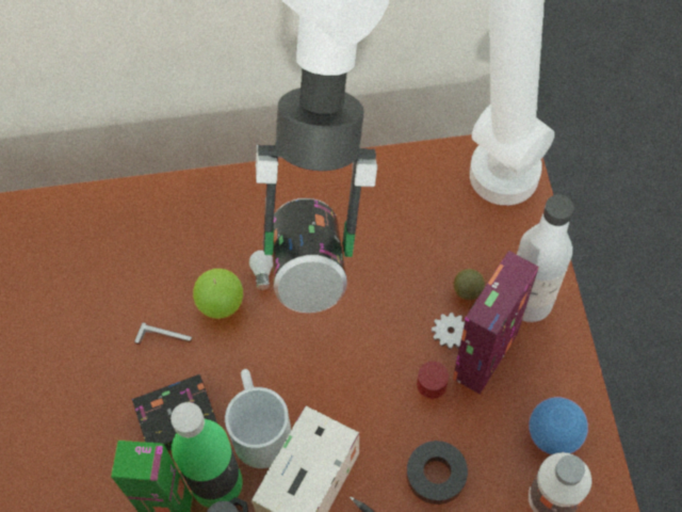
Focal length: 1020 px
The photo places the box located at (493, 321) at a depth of 109 centimeters.
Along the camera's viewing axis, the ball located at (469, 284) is 127 centimeters out.
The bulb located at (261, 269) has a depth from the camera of 130 centimeters.
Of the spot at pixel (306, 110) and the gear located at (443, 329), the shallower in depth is the spot at pixel (306, 110).
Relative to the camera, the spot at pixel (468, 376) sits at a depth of 122 centimeters.
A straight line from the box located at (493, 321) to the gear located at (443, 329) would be 19 centimeters long.
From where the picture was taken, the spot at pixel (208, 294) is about 125 centimeters away.
